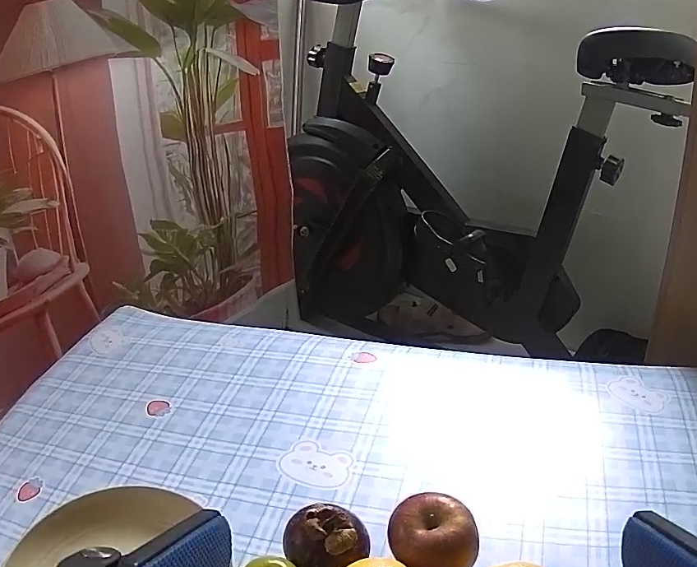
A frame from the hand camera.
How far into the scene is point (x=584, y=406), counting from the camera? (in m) 0.54 m
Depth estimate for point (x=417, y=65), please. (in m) 1.46 m
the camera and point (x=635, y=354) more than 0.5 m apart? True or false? true
